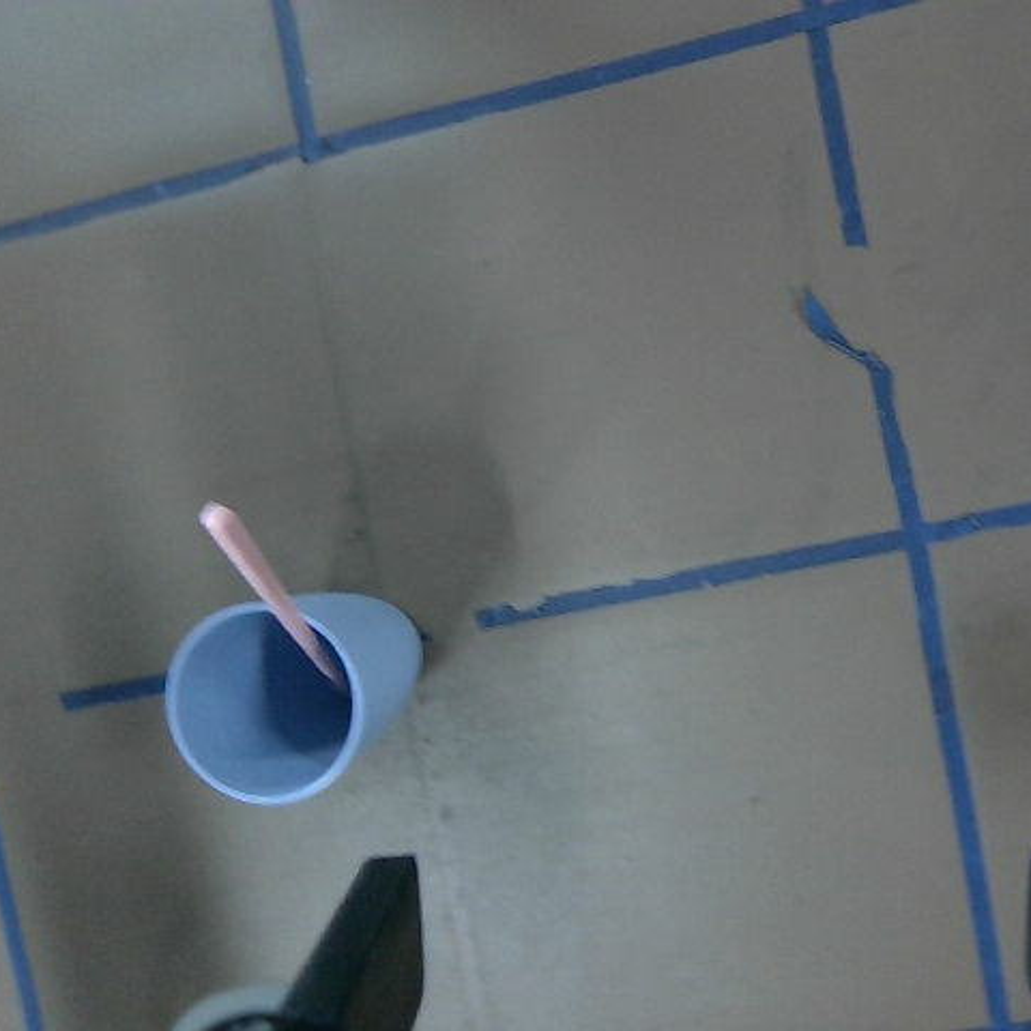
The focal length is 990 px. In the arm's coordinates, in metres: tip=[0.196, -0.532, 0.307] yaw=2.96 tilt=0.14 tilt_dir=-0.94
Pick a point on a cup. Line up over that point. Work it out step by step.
Cup: pixel (265, 729)
Going straight down, the gripper lands at: (741, 642)
Offset right in the picture ~ -0.208 m
Offset up in the picture ~ -0.032 m
Picture right, in the arm's axes = (cos(yaw), sin(yaw)) = (cos(2.96), sin(2.96)) = (-0.984, 0.181)
Picture up, in the arm's axes = (-sin(yaw), cos(yaw)) = (-0.181, -0.984)
Move = offset right * picture right + offset up * picture up = -0.208 * (-0.984, 0.181) + (-0.032) * (-0.181, -0.984) = (0.210, -0.006) m
New position = tip + move = (0.196, -0.532) + (0.210, -0.006) = (0.406, -0.538) m
Distance to move = sqrt(0.210**2 + (-0.006)**2) = 0.210 m
Lined up already (within 0.02 m)? 0.210 >= 0.02, so no
